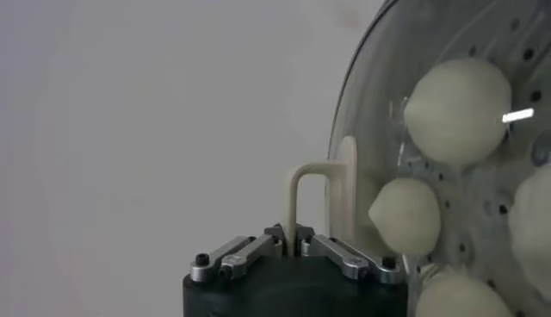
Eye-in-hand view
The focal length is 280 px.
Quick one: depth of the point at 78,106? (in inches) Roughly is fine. Approximately 19 in
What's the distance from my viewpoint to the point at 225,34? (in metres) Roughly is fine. Approximately 0.50 m
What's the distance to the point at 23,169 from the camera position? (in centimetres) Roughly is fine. Approximately 47 cm
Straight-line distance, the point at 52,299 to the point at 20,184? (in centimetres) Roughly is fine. Approximately 20 cm
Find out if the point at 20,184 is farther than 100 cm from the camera No
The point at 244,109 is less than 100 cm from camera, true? Yes
